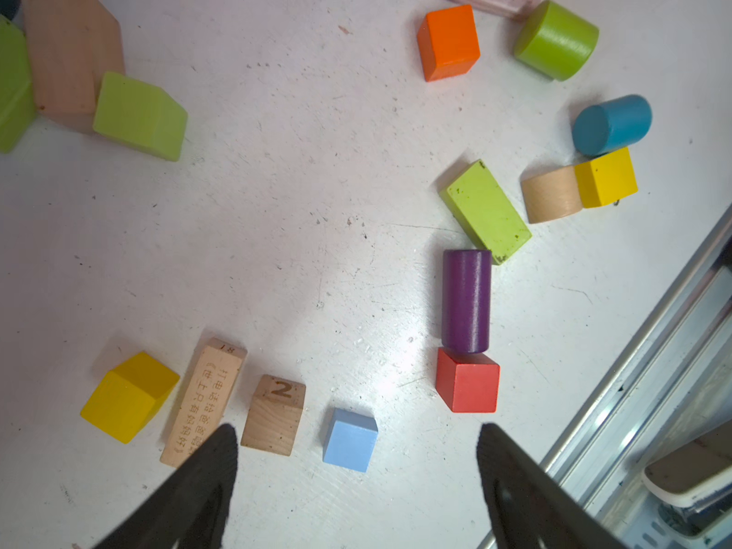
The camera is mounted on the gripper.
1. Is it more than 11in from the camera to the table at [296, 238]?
no
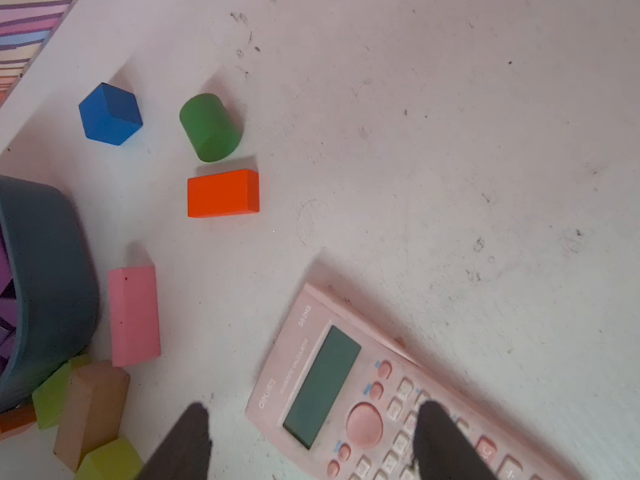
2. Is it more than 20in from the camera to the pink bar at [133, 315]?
no
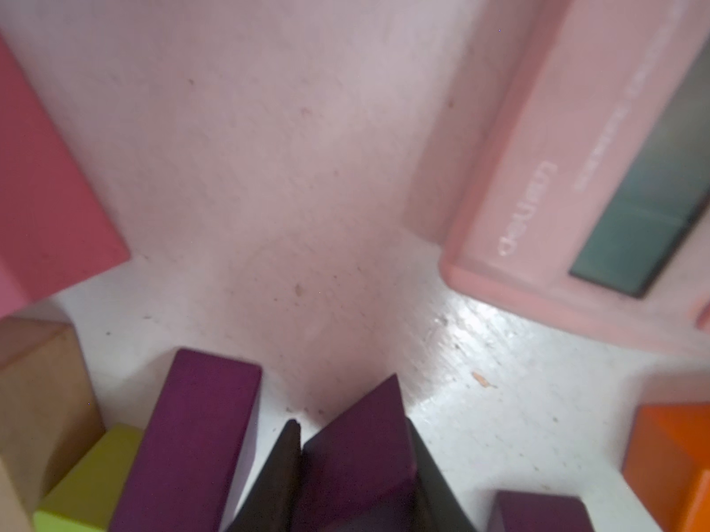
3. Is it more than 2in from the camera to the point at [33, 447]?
yes
